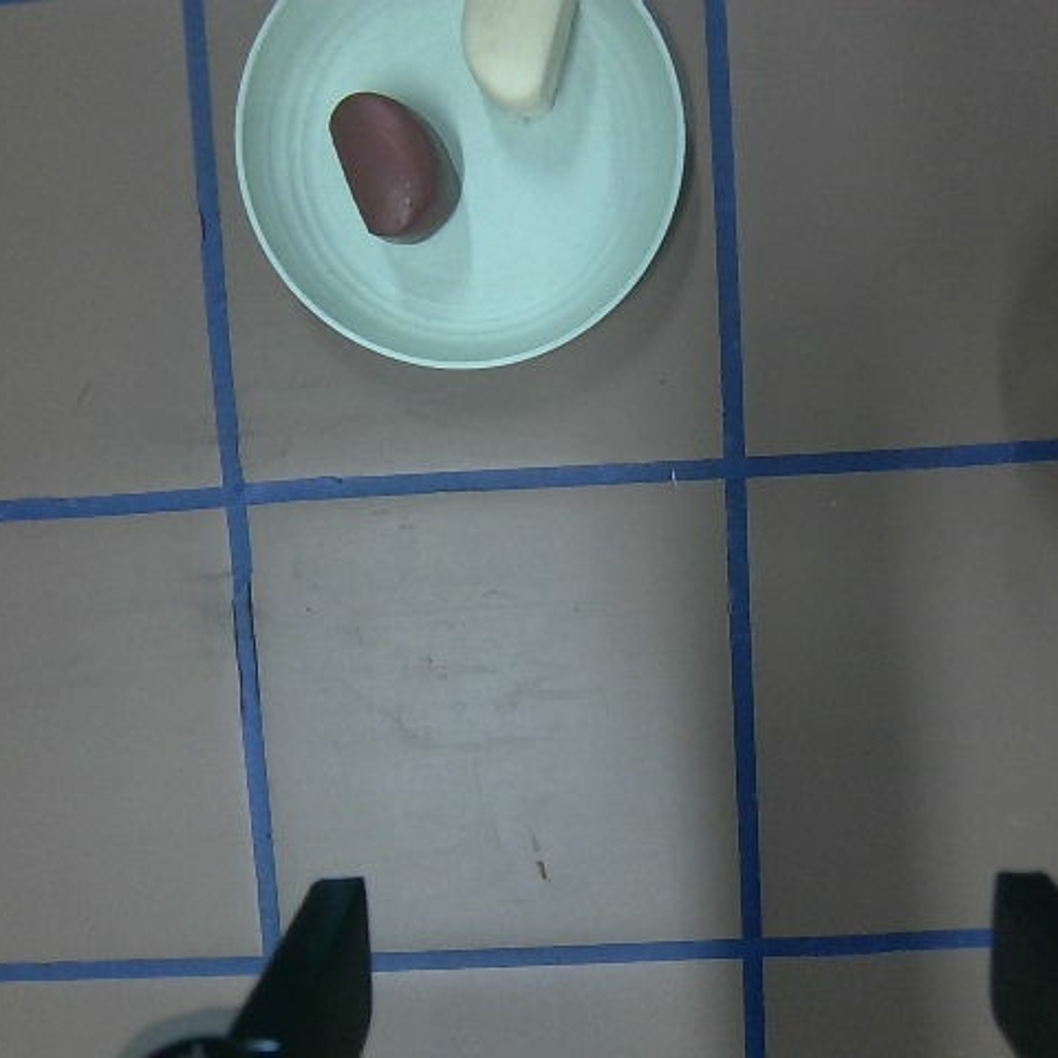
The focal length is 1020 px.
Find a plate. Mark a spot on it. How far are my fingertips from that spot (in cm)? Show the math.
Where the fingertips would meet: pixel (673, 898), depth: about 16.0 cm
Plate: pixel (547, 245), depth: about 47.4 cm
Ahead = object depth - fingertip depth = 47.4 - 16.0 = 31.4 cm
Right of the fingertips: about -3.5 cm
Down from the fingertips: about -18.9 cm
Total distance = sqrt(ahead^2 + right^2 + down^2) = sqrt(31.4^2 + (-3.5)^2 + (-18.9)^2) = 36.8 cm
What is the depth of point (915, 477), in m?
0.484
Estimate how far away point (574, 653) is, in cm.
49.7
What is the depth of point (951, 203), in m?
0.472
